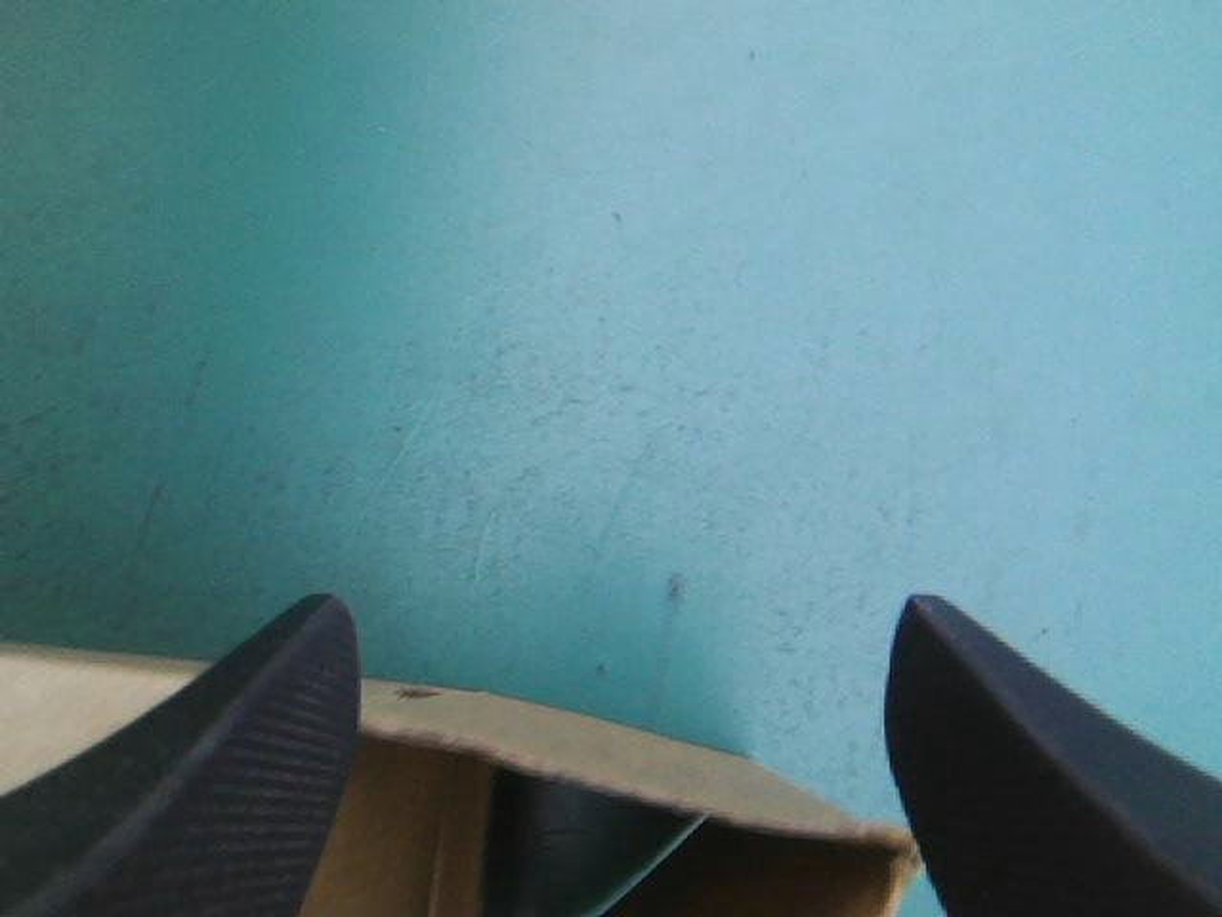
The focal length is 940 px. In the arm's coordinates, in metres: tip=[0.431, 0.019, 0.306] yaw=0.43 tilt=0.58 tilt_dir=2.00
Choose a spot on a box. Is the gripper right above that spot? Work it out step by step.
Box: at (464, 778)
Where the gripper would land: (605, 640)
Error right in the picture ≈ -0.047 m
Error up in the picture ≈ -0.047 m
Picture right, in the arm's axes = (cos(yaw), sin(yaw)) = (cos(0.43), sin(0.43)) = (0.909, 0.417)
Picture up, in the arm's axes = (-sin(yaw), cos(yaw)) = (-0.417, 0.909)
Move = error right × picture right + error up × picture up = -0.047 × (0.909, 0.417) + (-0.047) × (-0.417, 0.909) = (-0.023, -0.062) m
Goal = tip + move = (0.431, 0.019) + (-0.023, -0.062) = (0.408, -0.043) m
Distance to move = √((-0.023)² + (-0.062)²) = 0.066 m
Lined up (within 0.02 m)? 0.066 ≥ 0.02, so no
